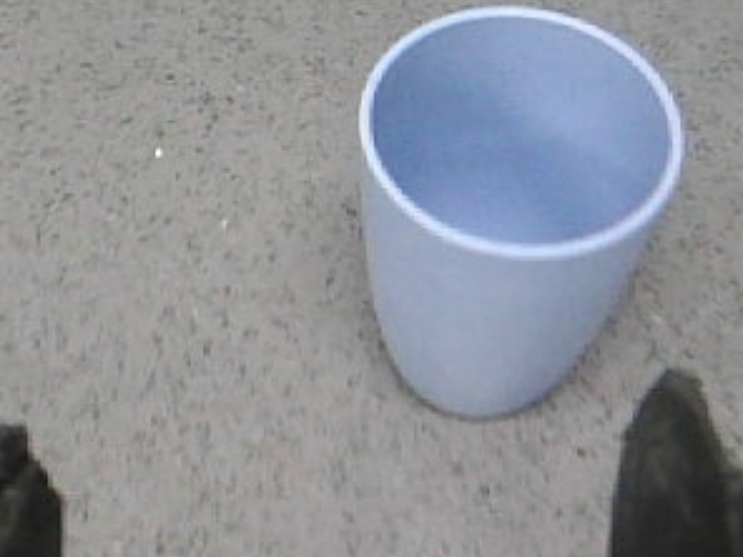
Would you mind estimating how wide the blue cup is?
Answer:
A gripper closing on the blue cup needs an opening of about 7.2 centimetres.
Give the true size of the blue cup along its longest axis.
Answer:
The estimate for the length of the blue cup is 11.2 centimetres.
